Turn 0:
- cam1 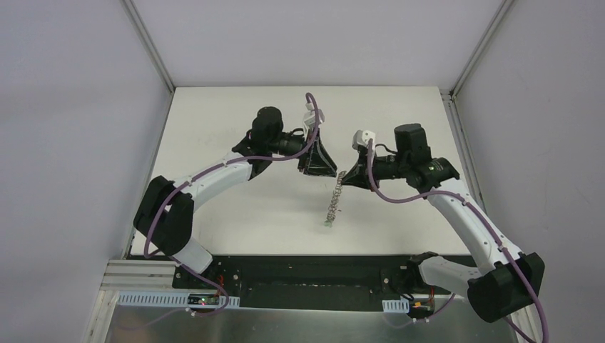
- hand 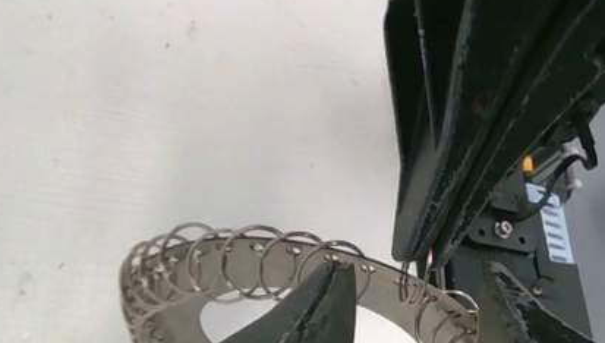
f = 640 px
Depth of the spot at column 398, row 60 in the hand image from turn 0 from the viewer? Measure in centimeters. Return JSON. {"result_cm": 19.5}
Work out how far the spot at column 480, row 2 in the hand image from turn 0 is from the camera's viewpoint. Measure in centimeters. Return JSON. {"result_cm": 14.2}
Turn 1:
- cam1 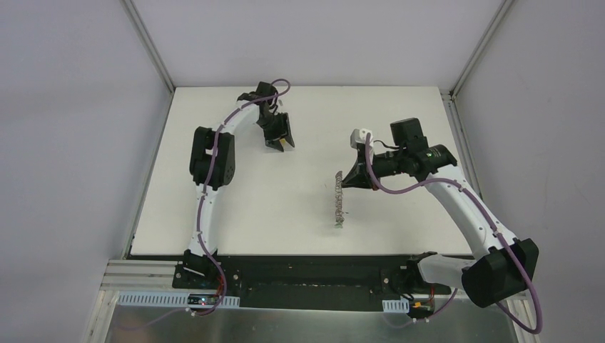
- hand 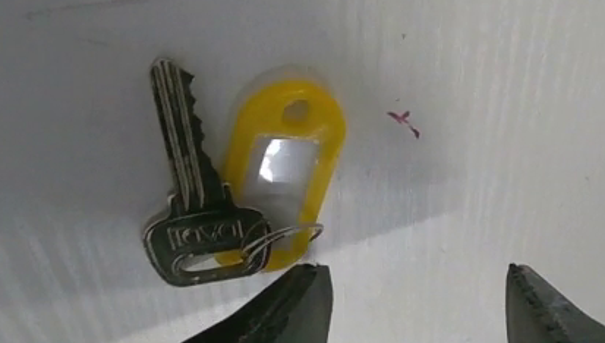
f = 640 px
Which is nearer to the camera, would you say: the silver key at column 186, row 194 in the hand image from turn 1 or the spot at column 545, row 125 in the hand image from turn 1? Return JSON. {"result": "silver key at column 186, row 194 in the hand image from turn 1"}
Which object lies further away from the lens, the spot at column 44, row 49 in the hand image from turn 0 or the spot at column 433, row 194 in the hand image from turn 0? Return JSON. {"result": "spot at column 44, row 49 in the hand image from turn 0"}
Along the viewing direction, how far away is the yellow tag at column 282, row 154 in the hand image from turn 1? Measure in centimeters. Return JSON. {"result_cm": 13.7}
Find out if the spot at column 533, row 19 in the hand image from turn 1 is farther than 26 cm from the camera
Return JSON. {"result": false}
